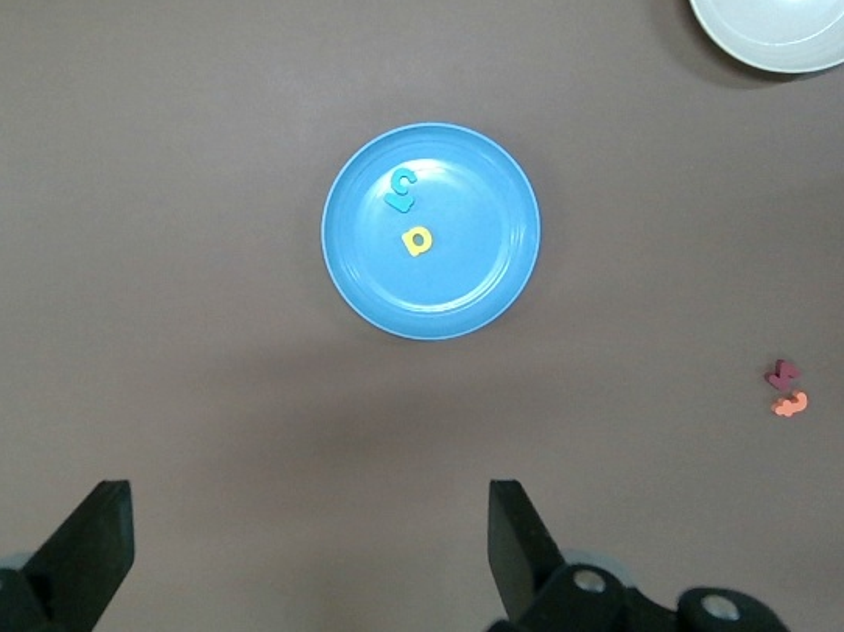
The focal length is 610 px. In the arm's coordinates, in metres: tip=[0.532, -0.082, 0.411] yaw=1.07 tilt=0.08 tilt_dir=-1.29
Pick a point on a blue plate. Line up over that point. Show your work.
Blue plate: pixel (430, 223)
Going straight down, the gripper lands at: (364, 269)
Error right in the picture ≈ 0.062 m
Error up in the picture ≈ 0.042 m
Picture right, in the arm's axes = (cos(yaw), sin(yaw)) = (cos(1.07), sin(1.07)) = (0.480, 0.877)
Picture up, in the arm's axes = (-sin(yaw), cos(yaw)) = (-0.877, 0.480)
Move = error right × picture right + error up × picture up = 0.062 × (0.480, 0.877) + 0.042 × (-0.877, 0.480) = (-0.007, 0.075) m
Target = tip + move = (0.532, -0.082) + (-0.007, 0.075) = (0.525, -0.007) m
Distance to move = √((-0.007)² + 0.075²) = 0.075 m
Already lined up (within 0.02 m)? 0.075 ≥ 0.02, so no
